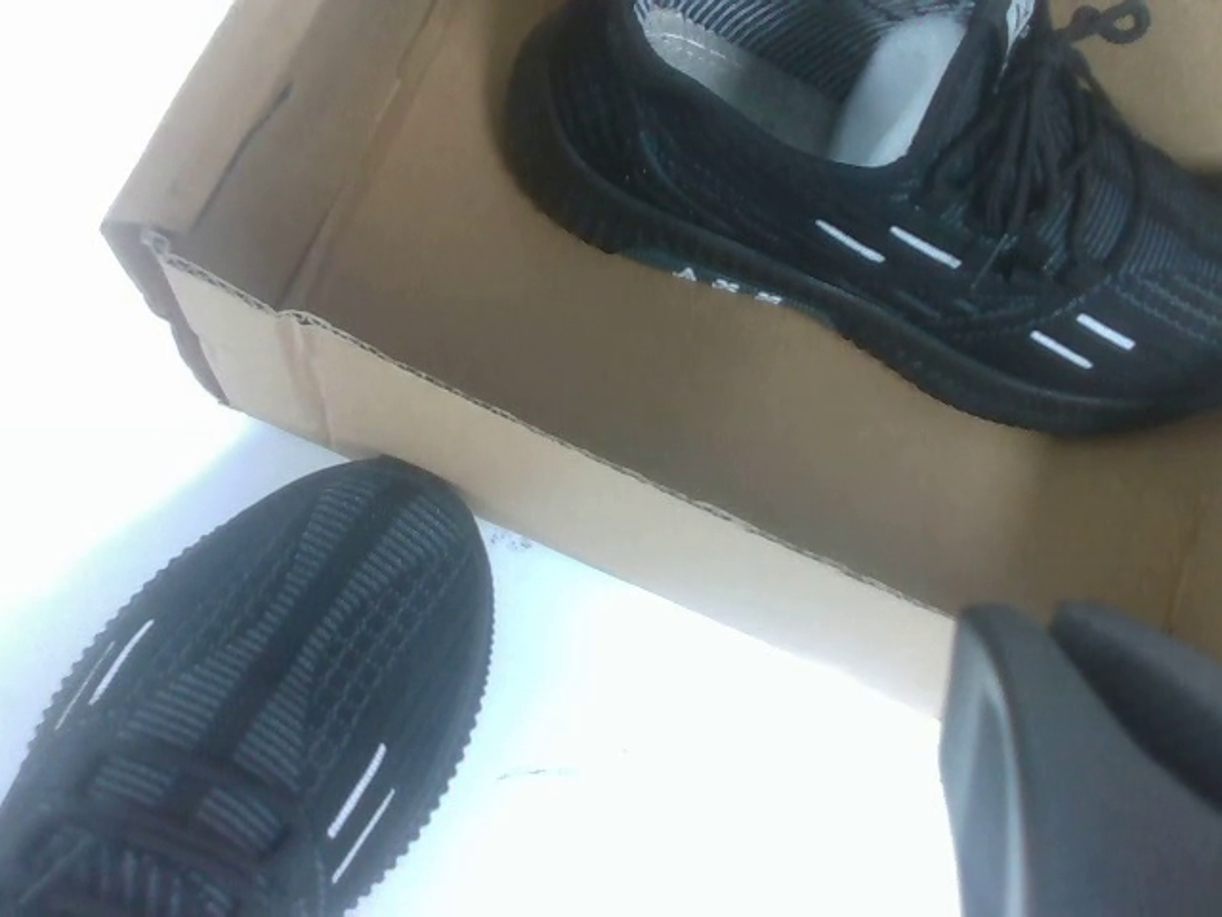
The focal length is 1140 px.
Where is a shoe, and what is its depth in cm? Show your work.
Location: (243, 753)
Edge pixels: (62, 688), (482, 688)
Size in pixels = 482 - 62 = 420 px
True size ≈ 10.5 cm
Distance = focal length · true size / size in pixels = 1140 · 10.5 / 420 = 28.5 cm
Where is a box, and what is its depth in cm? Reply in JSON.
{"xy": [325, 224], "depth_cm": 35.4}
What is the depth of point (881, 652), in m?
0.30
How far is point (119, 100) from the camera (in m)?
0.35
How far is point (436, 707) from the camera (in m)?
0.30
